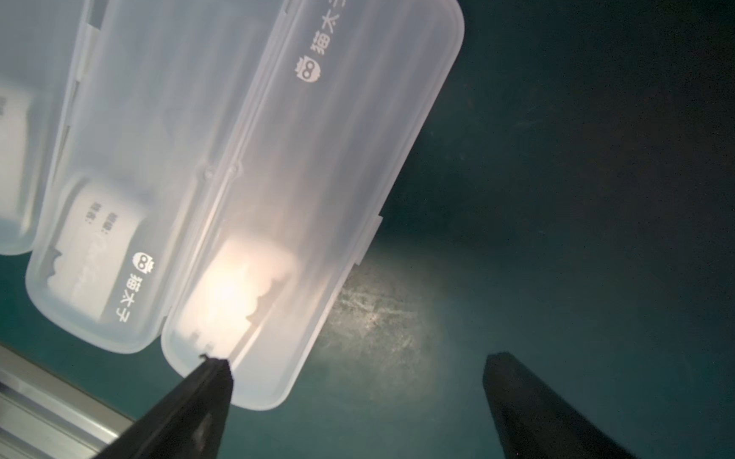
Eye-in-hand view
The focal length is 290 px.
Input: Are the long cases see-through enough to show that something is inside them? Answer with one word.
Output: Yes
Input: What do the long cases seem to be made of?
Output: Translucent plastic
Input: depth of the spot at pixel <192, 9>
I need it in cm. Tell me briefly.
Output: Close to 12.7 centimeters.
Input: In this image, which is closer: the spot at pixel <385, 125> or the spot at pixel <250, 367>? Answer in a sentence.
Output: The spot at pixel <385, 125> is closest.
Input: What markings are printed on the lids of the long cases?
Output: They have a small white animal-face logo with white Chinese characters beside it.
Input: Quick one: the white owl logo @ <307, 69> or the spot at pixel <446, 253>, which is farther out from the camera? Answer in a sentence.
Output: The spot at pixel <446, 253> sits farther back.
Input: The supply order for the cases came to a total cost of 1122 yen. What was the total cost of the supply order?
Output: 1122 yen
